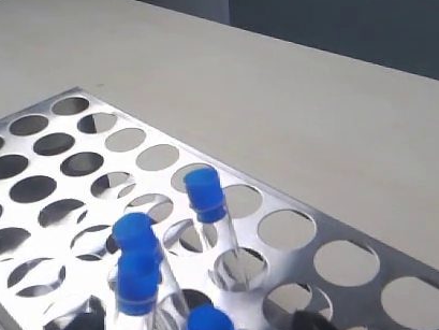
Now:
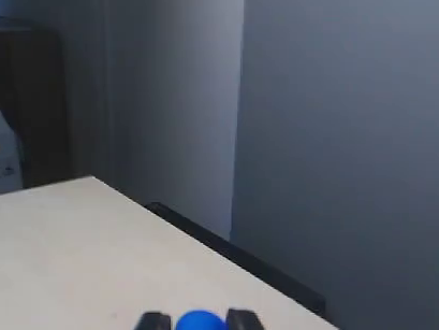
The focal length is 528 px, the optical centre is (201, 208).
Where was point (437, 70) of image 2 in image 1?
out of view
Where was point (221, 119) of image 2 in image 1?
out of view
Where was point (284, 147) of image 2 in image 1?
out of view
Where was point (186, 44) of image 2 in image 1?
out of view
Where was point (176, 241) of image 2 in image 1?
[164, 20]
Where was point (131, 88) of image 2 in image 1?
out of view
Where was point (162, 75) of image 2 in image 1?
out of view
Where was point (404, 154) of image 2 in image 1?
out of view
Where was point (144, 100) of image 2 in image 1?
out of view
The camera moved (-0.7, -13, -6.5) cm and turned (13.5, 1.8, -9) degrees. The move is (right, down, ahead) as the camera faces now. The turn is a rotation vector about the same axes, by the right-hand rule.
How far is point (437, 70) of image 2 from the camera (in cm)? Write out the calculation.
Match in image 1: out of view, so can't triangulate
Depth by eye ≈ 68.6 cm
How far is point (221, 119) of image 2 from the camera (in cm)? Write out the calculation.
Match in image 1: out of view, so can't triangulate
Depth by eye ≈ 111.2 cm
